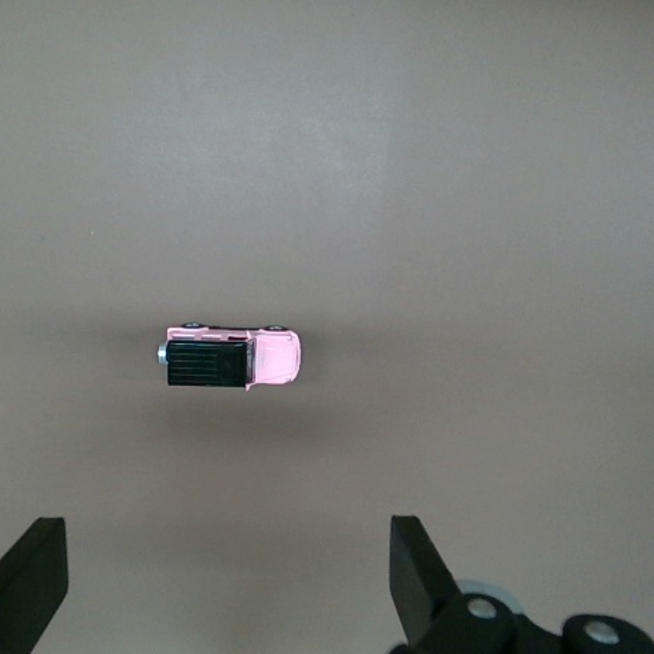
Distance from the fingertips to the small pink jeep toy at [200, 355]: 327 millimetres.
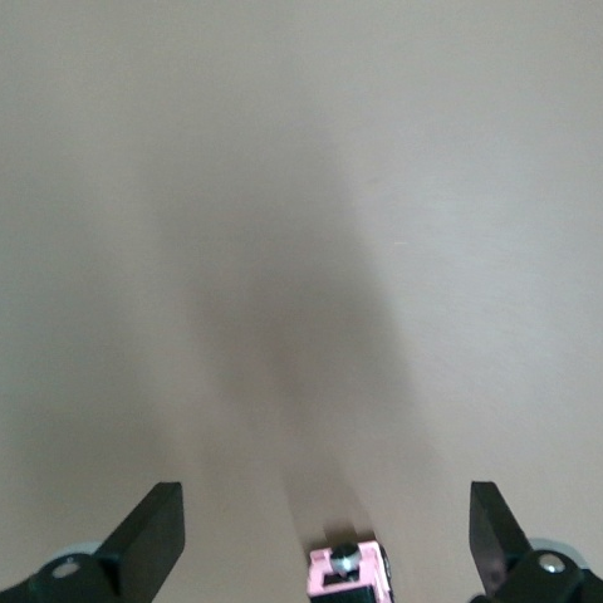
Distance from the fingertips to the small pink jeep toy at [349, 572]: 188 millimetres.
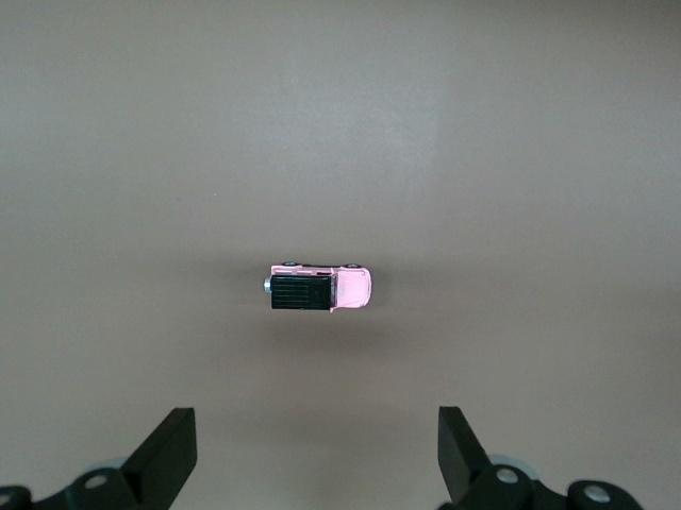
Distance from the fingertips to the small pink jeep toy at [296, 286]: 328 millimetres.
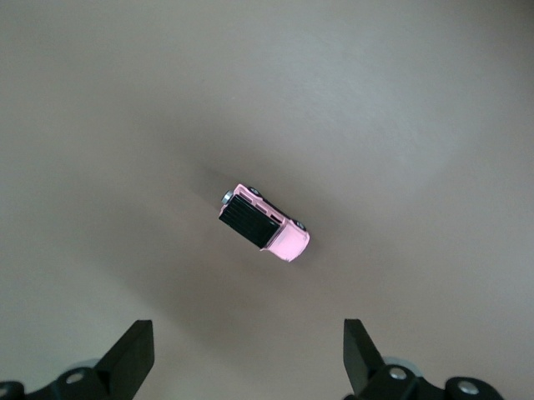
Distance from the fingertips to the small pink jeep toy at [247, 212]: 253 millimetres.
